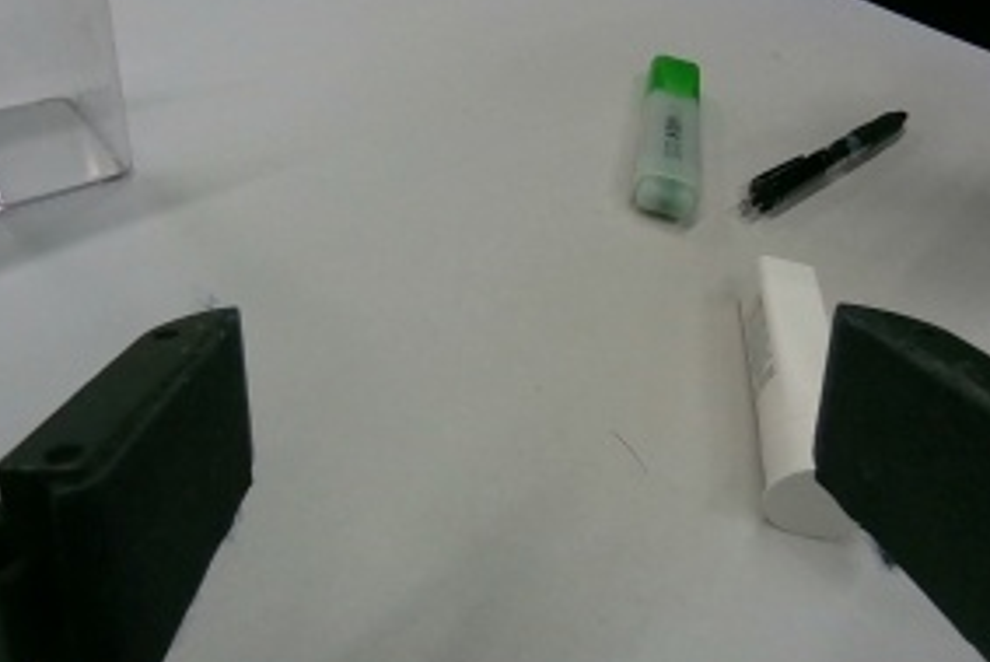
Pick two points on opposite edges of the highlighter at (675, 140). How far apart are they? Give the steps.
Actual size ≈ 2.3 cm
Edge pixels: (641, 140), (697, 140)
Apparent size = 697 - 641 = 56 px
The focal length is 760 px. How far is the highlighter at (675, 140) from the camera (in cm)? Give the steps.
Distance = focal length · actual size / apparent size = 760 · 2.3 / 56 = 31.2 cm
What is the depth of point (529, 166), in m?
0.298
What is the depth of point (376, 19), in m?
0.372
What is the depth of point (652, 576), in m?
0.176
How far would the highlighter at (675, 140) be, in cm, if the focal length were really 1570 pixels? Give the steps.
Distance = focal length · actual size / apparent size = 1570 · 2.3 / 56 = 64.5 cm
